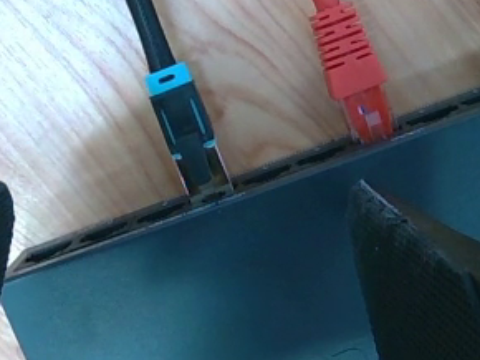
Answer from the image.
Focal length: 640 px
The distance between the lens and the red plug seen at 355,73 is 15 centimetres.
